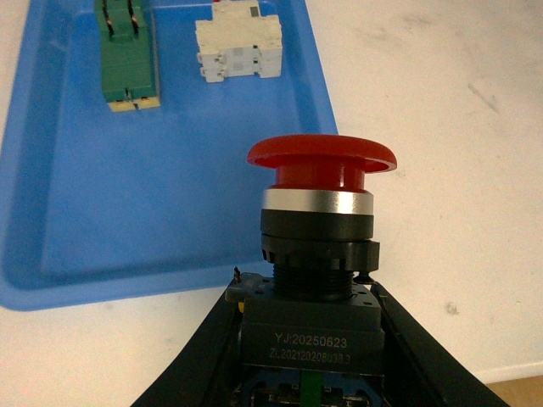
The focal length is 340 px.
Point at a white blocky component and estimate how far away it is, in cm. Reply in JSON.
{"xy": [240, 42], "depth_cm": 30.0}
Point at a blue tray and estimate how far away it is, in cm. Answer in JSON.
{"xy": [131, 203], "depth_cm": 27.6}
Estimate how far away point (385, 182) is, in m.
0.296
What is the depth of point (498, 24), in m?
0.380
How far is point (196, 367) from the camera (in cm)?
6.4
